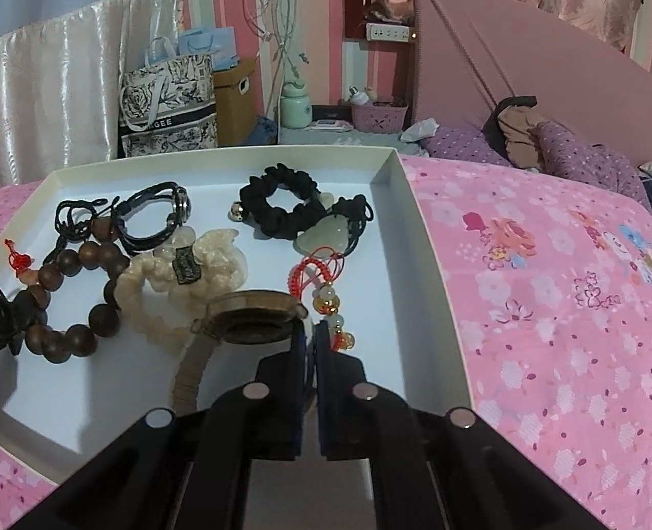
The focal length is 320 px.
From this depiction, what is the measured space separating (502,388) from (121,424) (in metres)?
0.197

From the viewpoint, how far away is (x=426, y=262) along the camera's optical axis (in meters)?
0.160

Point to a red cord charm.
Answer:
[327,300]

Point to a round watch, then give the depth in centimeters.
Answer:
[256,318], 12.2 centimeters

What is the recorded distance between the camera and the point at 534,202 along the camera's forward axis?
232mm

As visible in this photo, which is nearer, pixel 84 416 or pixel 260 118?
pixel 84 416

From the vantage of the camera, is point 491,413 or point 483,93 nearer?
point 491,413

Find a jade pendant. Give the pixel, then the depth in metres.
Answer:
[324,236], 0.195 metres

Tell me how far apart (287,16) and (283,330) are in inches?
43.31

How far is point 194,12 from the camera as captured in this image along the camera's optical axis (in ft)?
2.507

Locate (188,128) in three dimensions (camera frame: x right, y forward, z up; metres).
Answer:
(-0.345, 0.686, 0.341)

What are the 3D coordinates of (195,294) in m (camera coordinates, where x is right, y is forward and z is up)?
(-0.071, 0.161, -0.017)

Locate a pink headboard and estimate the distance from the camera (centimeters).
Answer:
[537,49], 74.7 centimeters

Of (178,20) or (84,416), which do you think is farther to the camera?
(178,20)

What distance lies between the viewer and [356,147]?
230mm

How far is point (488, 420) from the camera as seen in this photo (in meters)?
0.128

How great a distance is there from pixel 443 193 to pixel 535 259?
90mm

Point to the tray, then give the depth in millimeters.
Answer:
(434,280), 150 millimeters

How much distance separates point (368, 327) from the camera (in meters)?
0.165

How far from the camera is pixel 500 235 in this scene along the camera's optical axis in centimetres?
20.5

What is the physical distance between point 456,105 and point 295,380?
3.607ft

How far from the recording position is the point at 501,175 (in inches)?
10.32

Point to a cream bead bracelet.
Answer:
[163, 285]
